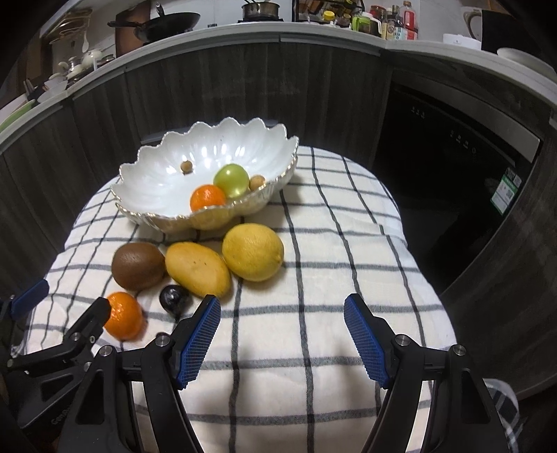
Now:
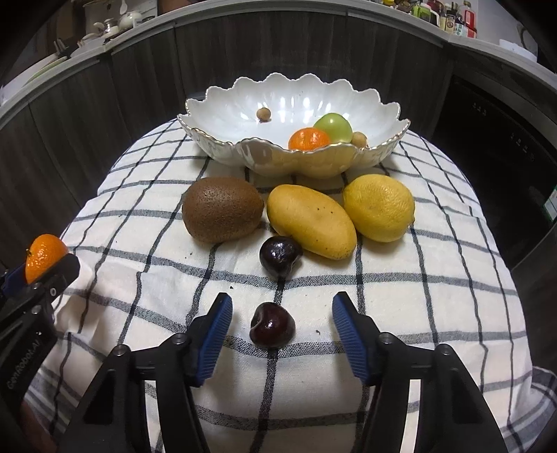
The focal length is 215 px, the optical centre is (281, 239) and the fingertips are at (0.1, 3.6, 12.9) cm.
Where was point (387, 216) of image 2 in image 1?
[245, 262]
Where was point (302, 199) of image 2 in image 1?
[184, 256]
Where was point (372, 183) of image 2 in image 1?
[235, 235]
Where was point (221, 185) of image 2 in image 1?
[130, 251]
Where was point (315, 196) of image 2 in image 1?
[195, 251]
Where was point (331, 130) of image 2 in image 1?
[226, 182]
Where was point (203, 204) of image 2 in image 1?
[120, 267]
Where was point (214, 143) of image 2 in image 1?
[130, 214]
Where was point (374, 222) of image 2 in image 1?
[237, 267]
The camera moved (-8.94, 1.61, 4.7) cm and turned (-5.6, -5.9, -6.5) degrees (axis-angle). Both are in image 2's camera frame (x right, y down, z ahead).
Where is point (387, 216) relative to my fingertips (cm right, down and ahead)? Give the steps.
Same point in image 1: (245, 262)
Lens distortion: too large to triangulate
Estimated depth ≈ 14.2 cm
Right of the camera ≈ 7.7 cm
Down from the camera ≈ -1.7 cm
Offset = (right, down, depth) - fingertips = (7.7, -1.7, 14.2) - (0.1, 3.6, 12.9) = (7.6, -5.3, 1.3) cm
Would the fingertips close on that exact spot? no
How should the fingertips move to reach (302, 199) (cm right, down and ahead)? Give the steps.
Same point in image 1: (184, 256)
Lens distortion: too large to triangulate
Estimated depth ≈ 15.6 cm
Right of the camera = (x - centre x) × depth / focal length = (302 - 281) × 15.6 / 215 = 1.5 cm
Down from the camera = (y - centre y) × depth / focal length = (199 - 239) × 15.6 / 215 = -2.9 cm
Offset = (right, down, depth) - fingertips = (1.5, -2.9, 15.6) - (0.1, 3.6, 12.9) = (1.4, -6.5, 2.7) cm
Would the fingertips close on that exact spot? no
